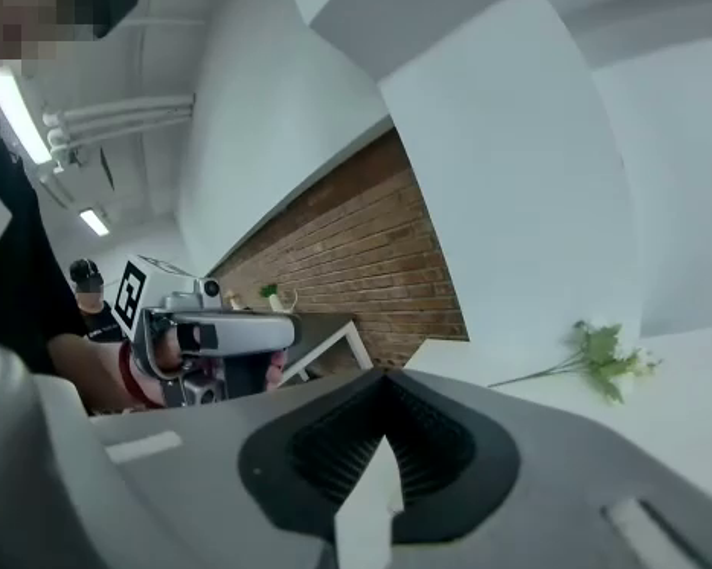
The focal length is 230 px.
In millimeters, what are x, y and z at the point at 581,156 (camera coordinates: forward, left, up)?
(221, -349, 197)

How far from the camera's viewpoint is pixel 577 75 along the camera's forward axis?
168 millimetres

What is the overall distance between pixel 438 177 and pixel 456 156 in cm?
5.7

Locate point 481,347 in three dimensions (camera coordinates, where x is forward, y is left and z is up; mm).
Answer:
(502, -298, -159)

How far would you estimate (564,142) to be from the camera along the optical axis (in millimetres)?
230

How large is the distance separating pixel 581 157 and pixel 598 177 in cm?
4.3

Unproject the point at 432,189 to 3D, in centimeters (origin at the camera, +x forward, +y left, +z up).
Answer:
(42.5, -15.3, 19.3)

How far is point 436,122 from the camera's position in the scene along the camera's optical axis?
357 millimetres

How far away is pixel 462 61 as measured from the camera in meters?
0.270

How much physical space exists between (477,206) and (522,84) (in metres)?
0.234

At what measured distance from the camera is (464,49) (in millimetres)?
256

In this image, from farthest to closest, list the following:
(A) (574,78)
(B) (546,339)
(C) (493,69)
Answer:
(B) (546,339)
(C) (493,69)
(A) (574,78)

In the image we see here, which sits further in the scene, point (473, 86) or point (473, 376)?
point (473, 376)

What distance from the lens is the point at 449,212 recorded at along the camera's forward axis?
0.422 meters

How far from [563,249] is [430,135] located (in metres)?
0.332

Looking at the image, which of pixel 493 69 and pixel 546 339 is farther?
pixel 546 339

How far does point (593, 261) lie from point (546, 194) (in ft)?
0.485

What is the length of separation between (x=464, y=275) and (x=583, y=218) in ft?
0.845

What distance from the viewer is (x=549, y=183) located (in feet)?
0.901

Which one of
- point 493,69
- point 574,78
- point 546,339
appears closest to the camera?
point 574,78

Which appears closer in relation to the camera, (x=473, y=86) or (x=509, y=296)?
(x=473, y=86)

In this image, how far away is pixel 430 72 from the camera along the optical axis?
31.3cm

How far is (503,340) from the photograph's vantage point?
17.76 inches
